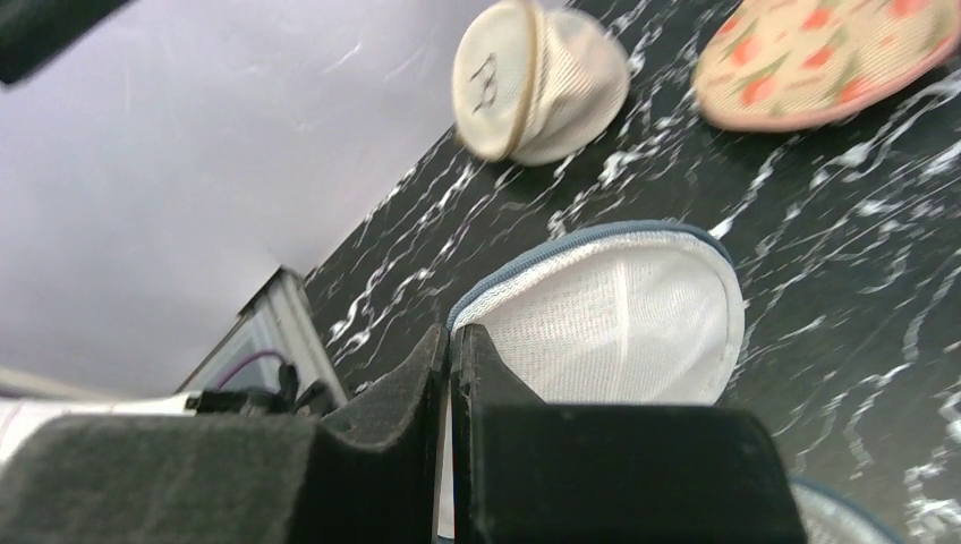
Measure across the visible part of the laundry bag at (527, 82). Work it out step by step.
Actual size ≈ 19.1 cm
Endpoints: (453, 73), (627, 94)
Size in the image = √((627 - 453)² + (94 - 73)²) = 175 px
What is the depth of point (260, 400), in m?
0.400
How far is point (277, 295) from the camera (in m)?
0.686
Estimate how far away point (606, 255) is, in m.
0.152
